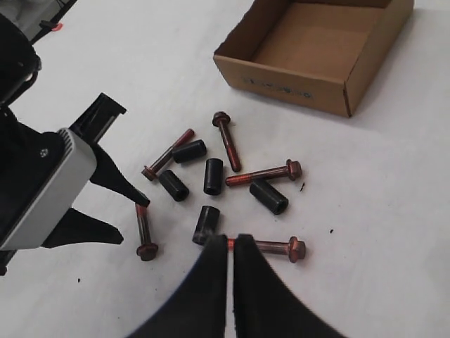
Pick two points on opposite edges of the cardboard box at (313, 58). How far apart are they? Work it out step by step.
Actual size ≈ 16.8 cm
Endpoints: (214, 58), (384, 58)
Size in the image = 384 − 214 = 170 px
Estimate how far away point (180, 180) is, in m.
0.354
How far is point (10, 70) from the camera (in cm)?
19.3
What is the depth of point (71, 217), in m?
0.267
